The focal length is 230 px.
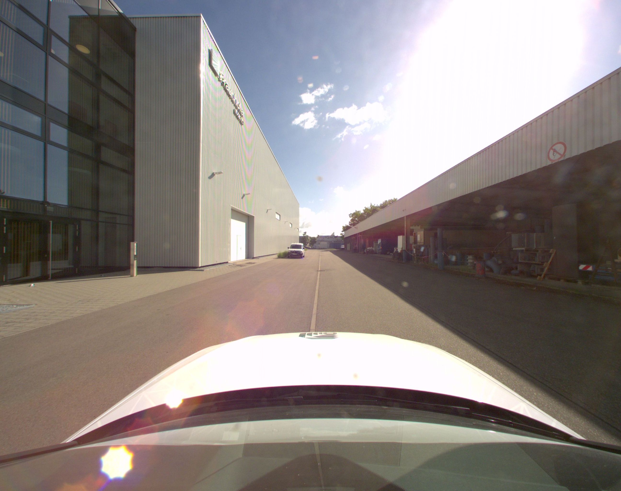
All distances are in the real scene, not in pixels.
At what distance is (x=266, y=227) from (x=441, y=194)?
68.2 feet

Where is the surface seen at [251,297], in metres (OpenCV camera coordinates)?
(-1.83, 1.51, 6.71)

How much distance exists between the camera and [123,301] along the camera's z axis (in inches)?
231

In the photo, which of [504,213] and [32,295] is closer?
[32,295]

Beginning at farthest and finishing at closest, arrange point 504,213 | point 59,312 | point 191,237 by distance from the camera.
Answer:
1. point 504,213
2. point 191,237
3. point 59,312

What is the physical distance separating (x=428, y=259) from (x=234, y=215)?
16.0 meters

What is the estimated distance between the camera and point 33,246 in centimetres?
872

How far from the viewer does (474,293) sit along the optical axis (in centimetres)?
678

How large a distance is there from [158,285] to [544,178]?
19250 millimetres

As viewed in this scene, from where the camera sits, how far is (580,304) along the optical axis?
540 centimetres

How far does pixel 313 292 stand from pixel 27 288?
936cm

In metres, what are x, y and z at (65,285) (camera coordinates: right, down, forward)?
(-8.81, 1.43, 8.19)

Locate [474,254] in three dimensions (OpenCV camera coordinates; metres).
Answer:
(8.86, 0.58, 12.90)

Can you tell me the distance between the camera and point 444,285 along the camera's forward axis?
8139 mm

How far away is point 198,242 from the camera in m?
13.2

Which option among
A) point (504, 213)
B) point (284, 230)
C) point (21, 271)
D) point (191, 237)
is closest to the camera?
point (21, 271)

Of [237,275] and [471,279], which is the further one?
[237,275]

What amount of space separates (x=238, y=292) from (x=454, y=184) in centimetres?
1240

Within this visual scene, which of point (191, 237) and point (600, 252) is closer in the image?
point (600, 252)

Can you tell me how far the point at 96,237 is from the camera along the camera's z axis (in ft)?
36.3

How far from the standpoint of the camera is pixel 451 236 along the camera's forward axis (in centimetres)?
2100

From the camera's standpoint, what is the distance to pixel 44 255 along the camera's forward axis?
9.09 metres

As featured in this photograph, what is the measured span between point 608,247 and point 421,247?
40.6 ft
